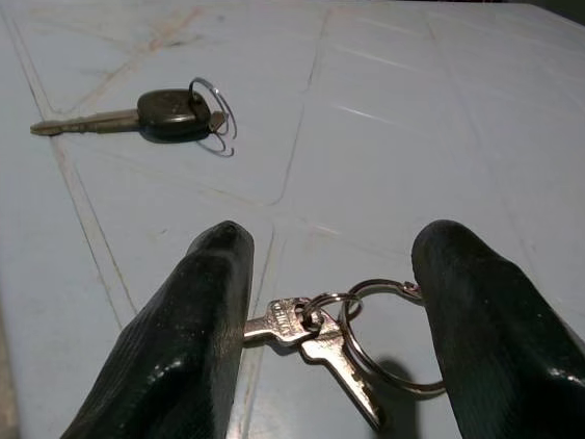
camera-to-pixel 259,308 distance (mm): 133
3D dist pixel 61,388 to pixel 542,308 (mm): 108
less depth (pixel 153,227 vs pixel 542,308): pixel 542,308
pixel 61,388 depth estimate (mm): 104
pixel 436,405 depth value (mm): 120
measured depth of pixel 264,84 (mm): 257
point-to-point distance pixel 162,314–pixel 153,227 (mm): 92
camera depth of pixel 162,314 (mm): 65
